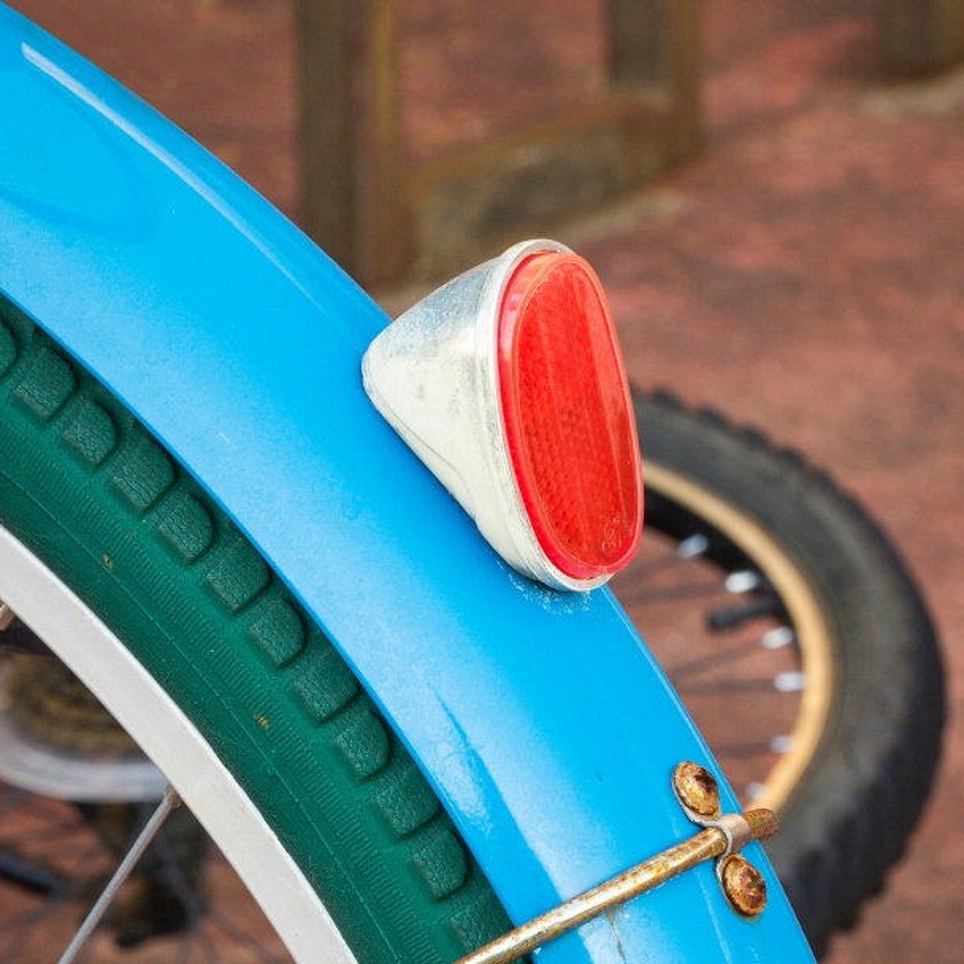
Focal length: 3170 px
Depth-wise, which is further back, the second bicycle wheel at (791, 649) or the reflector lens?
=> the second bicycle wheel
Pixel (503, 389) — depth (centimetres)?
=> 68.8 centimetres
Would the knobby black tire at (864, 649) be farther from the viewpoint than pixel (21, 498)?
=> yes
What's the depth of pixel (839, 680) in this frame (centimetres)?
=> 115.0 centimetres
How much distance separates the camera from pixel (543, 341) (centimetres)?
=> 69.6 centimetres
